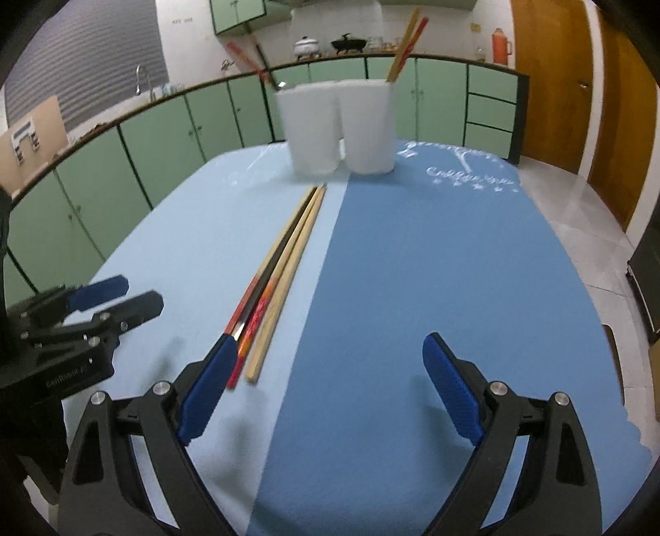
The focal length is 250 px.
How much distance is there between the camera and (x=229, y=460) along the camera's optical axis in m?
0.100

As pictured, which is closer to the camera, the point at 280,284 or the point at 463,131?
the point at 280,284

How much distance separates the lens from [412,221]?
22.9 centimetres

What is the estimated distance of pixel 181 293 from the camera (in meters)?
0.195

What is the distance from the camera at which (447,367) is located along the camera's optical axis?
3.32 inches

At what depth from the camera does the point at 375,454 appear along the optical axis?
0.327 ft

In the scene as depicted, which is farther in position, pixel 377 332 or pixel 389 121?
pixel 389 121

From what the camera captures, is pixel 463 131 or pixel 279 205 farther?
pixel 463 131

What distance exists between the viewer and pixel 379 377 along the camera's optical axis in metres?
0.131

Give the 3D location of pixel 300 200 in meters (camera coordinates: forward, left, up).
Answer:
(0.276, 0.034, 0.078)

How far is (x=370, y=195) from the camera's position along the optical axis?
0.269 metres

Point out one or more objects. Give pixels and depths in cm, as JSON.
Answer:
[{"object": "darker blue mat", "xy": [433, 268], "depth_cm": 18.4}, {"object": "chopsticks", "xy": [281, 272], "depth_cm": 19.6}]

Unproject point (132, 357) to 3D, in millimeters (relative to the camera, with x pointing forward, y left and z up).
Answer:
(149, 162, -71)

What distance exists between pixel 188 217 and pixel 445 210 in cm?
31.0

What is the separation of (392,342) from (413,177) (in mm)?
228

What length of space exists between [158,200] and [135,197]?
171 millimetres

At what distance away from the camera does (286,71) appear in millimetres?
1583

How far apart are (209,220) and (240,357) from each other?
19.6 cm
